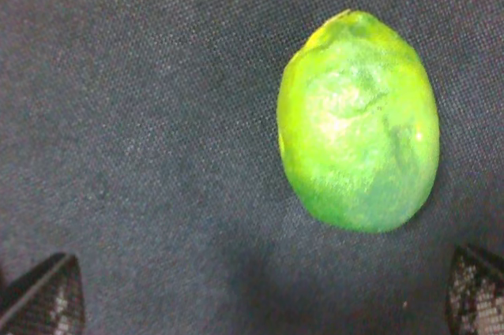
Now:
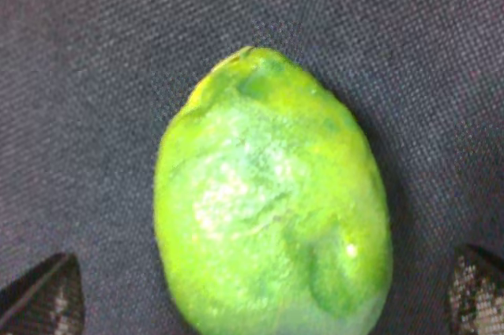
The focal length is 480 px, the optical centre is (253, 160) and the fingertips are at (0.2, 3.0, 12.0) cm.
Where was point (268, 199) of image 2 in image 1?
[373, 97]
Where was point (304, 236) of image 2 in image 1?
[394, 122]
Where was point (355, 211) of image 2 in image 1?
[424, 111]
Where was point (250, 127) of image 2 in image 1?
[360, 53]
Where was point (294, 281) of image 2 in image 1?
[387, 150]
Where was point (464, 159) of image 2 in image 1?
[476, 110]
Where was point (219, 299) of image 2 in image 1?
[336, 164]
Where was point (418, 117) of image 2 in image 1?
[445, 77]
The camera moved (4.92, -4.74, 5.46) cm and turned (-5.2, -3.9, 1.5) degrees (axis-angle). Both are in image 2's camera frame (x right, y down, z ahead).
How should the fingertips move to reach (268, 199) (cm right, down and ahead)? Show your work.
In image 1: (373, 97)
Lens distortion: small
Corrected for the turn = (373, 97) rotated by (5.2, 3.9, -1.5) degrees = (408, 47)
Parallax in y = 47 - 199 = -152 px
Pixels from centre = 47 - 160 = -113 px
Depth = (focal length * move down - pixels from centre * move ahead) / parallax = (480 * (-4.74) - (-113) * 5.46) / (-152) = (-2275.2 - (-616.98)) / (-152) = -1658.22 / (-152) = 10.9 cm
Right of the camera = (x - centre x) * depth / focal length = (268 - 253) * 10.9 / 480 = 0.3 cm
Down from the camera = (y - centre y) * depth / focal length = (199 - 160) * 10.9 / 480 = 0.9 cm
From the fingertips = (right, down, depth) - fingertips = (0.3, 0.9, 10.9) - (0.2, 3.0, 12.0) = (0.1, -2.1, -1.1) cm
Between the fingers? no
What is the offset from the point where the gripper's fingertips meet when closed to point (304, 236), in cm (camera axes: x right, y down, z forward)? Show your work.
In image 1: (394, 122)
Lens distortion: small
Corrected for the turn = (394, 122) rotated by (5.2, 3.9, -1.5) degrees = (431, 72)
Parallax in y = 72 - 236 = -164 px
Pixels from centre = 72 - 160 = -88 px
Depth = (focal length * move down - pixels from centre * move ahead) / parallax = (480 * (-4.74) - (-88) * 5.46) / (-164) = (-2275.2 - (-480.48)) / (-164) = -1794.72 / (-164) = 10.9 cm
Right of the camera = (x - centre x) * depth / focal length = (304 - 253) * 10.9 / 480 = 1.2 cm
Down from the camera = (y - centre y) * depth / focal length = (236 - 160) * 10.9 / 480 = 1.7 cm
From the fingertips = (right, down, depth) - fingertips = (1.2, 1.7, 10.9) - (0.2, 3.0, 12.0) = (1.0, -1.3, -1.1) cm
Between the fingers? maybe
